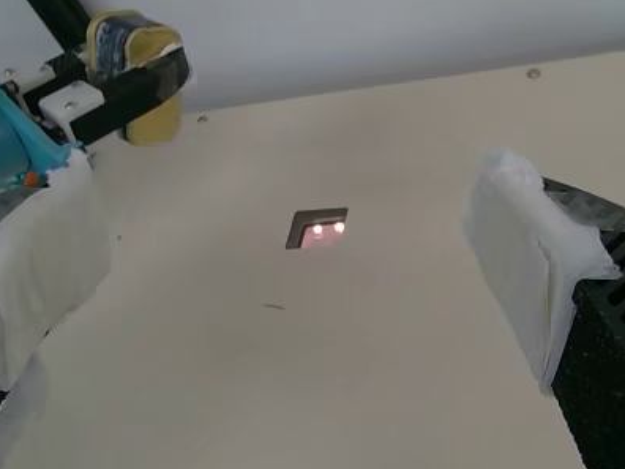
Tell me how far into the scene the spot at (449, 70) sits, measured from the camera. Give it in millimetres.
770 mm

what depth is the spot at (437, 447) at
Give it in millimetres.
470 mm

what is distance of the spot at (232, 13) to the camera
Give it in millimetres.
781 mm

Depth reading at the spot at (313, 22), in millimetres?
767 mm

What's the depth of the spot at (97, 160) in this frame, in millimetres?
878 mm

What's the depth to the spot at (155, 398), in millimetres?
589 mm

